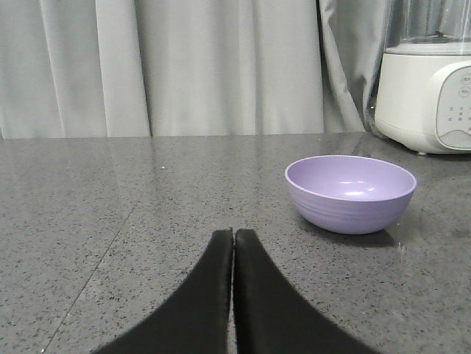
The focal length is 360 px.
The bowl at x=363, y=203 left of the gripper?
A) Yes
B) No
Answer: B) No
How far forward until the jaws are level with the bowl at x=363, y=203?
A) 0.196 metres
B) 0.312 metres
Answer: A) 0.196 metres
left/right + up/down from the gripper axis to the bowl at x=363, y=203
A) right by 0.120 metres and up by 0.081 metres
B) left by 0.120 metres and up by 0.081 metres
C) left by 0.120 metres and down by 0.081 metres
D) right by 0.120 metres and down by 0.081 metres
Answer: D) right by 0.120 metres and down by 0.081 metres
